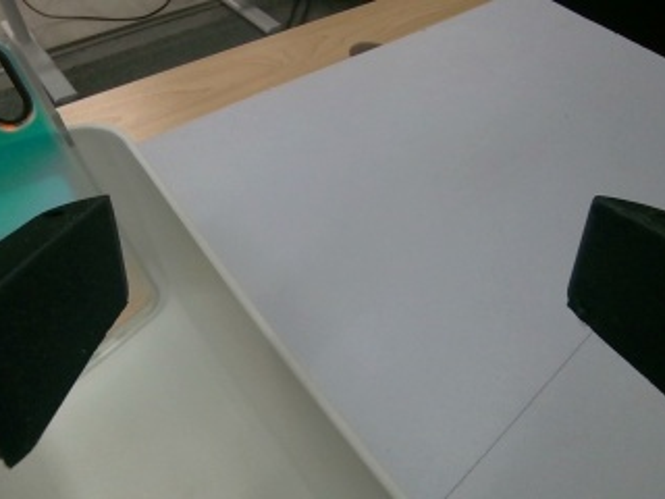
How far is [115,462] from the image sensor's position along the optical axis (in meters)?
0.201

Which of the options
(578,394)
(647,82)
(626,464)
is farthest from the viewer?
(647,82)

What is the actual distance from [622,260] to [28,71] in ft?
0.678

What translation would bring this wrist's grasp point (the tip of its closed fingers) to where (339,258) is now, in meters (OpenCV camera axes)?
(0.003, 0.010, 0.179)

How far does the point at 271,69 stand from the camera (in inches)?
17.32

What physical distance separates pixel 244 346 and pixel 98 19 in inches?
77.40

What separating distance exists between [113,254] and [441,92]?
383mm

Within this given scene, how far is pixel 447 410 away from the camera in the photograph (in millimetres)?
237

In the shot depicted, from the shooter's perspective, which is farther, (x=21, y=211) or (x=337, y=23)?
(x=337, y=23)

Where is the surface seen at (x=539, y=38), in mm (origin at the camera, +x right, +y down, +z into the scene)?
(223, -228, 492)

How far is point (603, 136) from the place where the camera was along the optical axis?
1.305ft

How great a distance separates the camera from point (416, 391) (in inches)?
9.48

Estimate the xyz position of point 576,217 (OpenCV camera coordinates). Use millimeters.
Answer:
(178, -24, 334)

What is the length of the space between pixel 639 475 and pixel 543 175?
0.214 meters

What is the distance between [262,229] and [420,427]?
15.1 cm

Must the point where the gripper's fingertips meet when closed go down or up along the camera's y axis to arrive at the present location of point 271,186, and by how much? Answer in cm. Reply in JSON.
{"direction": "up", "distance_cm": 4.0}

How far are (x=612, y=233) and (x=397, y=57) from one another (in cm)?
40.4

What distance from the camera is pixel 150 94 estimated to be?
39.5 cm

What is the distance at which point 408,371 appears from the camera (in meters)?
0.247

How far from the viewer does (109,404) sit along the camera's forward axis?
21.5 centimetres

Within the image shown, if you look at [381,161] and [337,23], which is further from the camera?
[337,23]

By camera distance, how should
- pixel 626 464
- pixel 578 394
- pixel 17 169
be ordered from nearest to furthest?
pixel 17 169
pixel 626 464
pixel 578 394

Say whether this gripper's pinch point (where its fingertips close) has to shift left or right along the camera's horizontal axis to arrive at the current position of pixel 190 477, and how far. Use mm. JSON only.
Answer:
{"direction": "left", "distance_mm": 66}

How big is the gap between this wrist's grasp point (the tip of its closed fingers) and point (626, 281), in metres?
0.058

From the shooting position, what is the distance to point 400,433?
0.226 metres

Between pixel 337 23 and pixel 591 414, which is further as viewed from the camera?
pixel 337 23

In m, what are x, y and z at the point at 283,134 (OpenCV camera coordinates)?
(-0.039, -0.090, 0.353)
